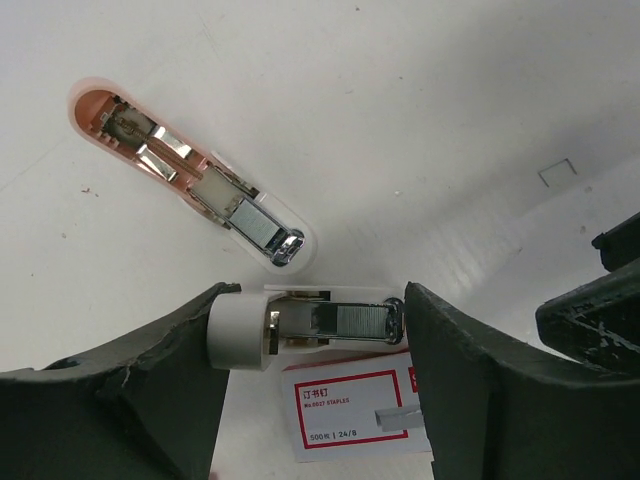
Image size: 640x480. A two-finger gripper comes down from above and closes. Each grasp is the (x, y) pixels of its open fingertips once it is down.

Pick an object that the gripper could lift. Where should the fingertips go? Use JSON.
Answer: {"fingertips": [[194, 238], [256, 156]]}

